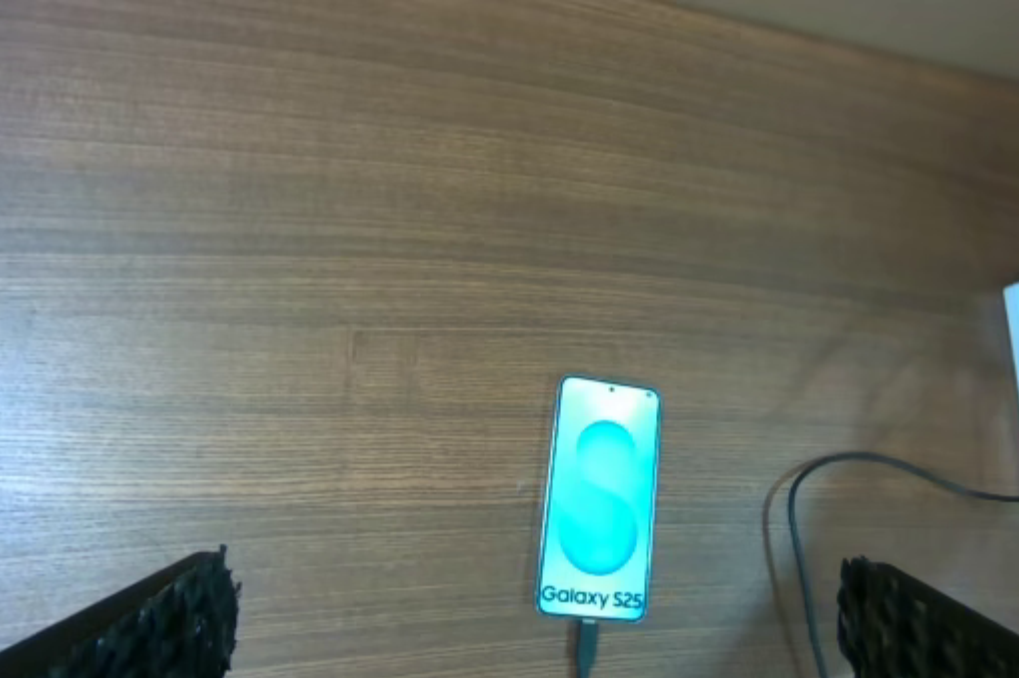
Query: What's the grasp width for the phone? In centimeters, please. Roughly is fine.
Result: 7 centimetres
